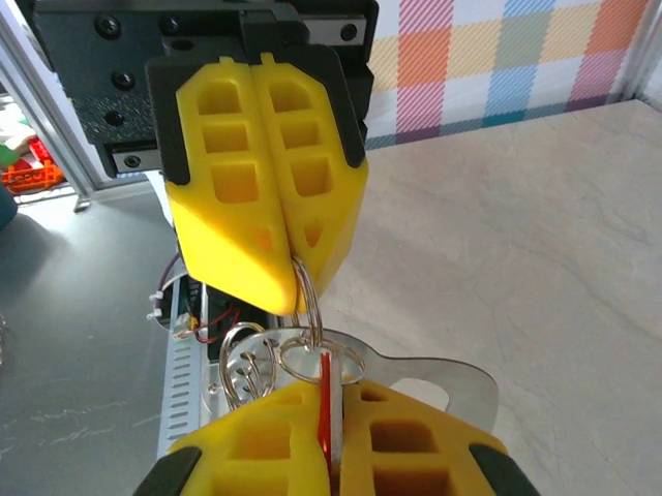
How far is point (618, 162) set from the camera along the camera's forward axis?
623mm

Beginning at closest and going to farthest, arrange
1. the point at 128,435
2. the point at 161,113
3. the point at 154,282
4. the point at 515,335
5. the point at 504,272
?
the point at 161,113
the point at 128,435
the point at 515,335
the point at 504,272
the point at 154,282

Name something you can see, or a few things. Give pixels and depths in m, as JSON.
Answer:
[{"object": "red key", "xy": [325, 398], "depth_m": 0.072}]

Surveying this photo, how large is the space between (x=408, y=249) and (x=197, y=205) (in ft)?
1.531

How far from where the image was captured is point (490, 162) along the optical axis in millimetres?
654

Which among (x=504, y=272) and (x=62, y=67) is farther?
(x=504, y=272)

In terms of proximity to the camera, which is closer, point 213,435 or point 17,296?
point 213,435

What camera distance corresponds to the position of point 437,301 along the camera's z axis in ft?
1.561

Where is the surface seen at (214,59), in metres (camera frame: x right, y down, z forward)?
(-0.029, -0.050, 0.107)

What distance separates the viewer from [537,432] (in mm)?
364

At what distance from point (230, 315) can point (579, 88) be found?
77.8cm

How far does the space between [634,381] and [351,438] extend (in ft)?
1.462

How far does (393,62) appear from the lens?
669mm

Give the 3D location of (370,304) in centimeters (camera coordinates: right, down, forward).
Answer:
(5.3, 6.5, 48.1)

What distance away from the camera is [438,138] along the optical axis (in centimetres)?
71.6

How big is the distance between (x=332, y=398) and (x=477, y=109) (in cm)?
80.5

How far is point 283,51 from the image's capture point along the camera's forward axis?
0.365ft

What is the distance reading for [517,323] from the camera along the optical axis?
444mm
